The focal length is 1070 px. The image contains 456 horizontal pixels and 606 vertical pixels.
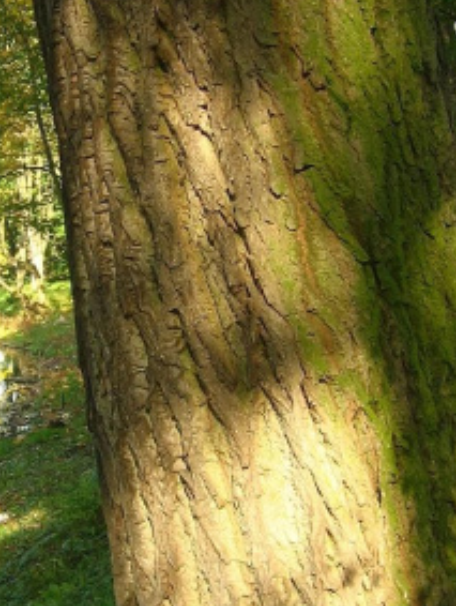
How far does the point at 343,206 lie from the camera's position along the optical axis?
227 centimetres

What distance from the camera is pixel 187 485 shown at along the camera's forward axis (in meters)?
2.28

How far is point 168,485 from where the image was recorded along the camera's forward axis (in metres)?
2.30

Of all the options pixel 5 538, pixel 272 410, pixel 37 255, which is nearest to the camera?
pixel 272 410

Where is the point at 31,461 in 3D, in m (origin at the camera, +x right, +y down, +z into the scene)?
(-1.79, 1.44, 9.57)

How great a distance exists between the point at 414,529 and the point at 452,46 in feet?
10.1

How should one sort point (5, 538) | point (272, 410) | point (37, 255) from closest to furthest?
point (272, 410) → point (5, 538) → point (37, 255)

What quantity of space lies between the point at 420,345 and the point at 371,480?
1.03 feet

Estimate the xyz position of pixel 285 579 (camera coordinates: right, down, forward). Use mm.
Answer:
(116, 569, 2230)

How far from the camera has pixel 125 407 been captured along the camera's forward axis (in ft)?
7.68

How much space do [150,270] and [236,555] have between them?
2.05ft

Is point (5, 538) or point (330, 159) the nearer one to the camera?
point (330, 159)

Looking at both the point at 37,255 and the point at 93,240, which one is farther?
the point at 37,255

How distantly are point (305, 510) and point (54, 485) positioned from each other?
243 inches

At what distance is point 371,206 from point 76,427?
835 cm

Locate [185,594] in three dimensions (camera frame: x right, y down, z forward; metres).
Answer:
(-0.09, 0.63, 2.30)

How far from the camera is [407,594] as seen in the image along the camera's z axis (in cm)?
224

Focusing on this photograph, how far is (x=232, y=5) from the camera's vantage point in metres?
2.24

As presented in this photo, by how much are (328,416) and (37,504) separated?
19.1 ft

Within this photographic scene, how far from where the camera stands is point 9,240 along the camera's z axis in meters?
17.0

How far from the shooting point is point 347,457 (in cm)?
223

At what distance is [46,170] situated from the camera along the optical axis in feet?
36.8
